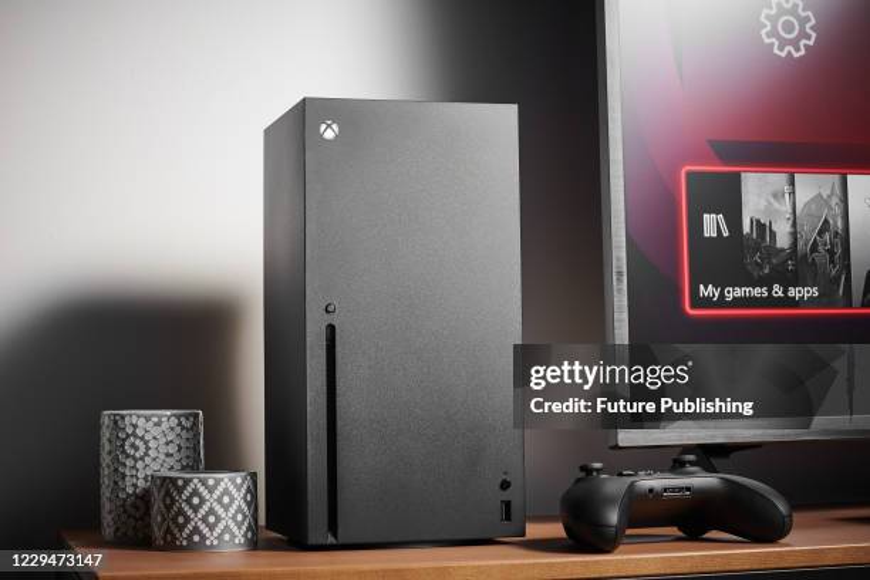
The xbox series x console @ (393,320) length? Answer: 0.293 m.
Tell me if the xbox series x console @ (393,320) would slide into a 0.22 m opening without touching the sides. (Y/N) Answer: Y.
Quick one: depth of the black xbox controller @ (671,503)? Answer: 1.159 m.
